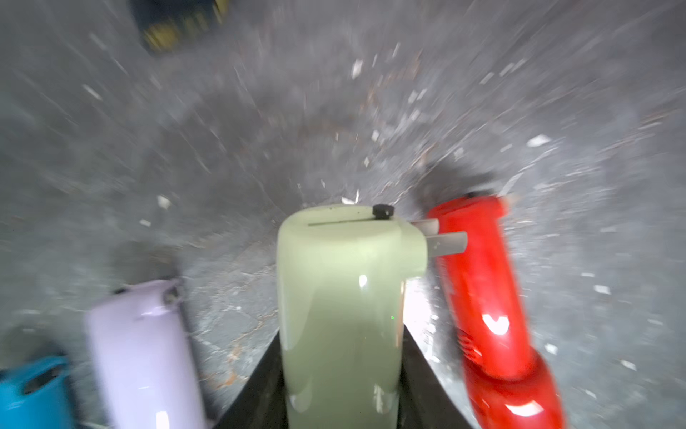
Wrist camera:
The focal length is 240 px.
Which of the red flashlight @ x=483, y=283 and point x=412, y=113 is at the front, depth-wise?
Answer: I'd say the red flashlight @ x=483, y=283.
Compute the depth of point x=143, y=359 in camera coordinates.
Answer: 12.4 centimeters.
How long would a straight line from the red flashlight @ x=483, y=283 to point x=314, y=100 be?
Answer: My estimate is 13.1 centimeters.
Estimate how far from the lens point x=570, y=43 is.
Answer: The camera is 14.8 centimeters from point x=570, y=43.
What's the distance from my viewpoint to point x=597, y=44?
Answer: 14.9 centimeters, roughly.
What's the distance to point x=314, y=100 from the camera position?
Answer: It's about 14.4 centimeters away.
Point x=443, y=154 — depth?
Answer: It's 15.0 centimeters away.
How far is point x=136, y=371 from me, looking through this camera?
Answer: Looks like 12.3 centimeters.
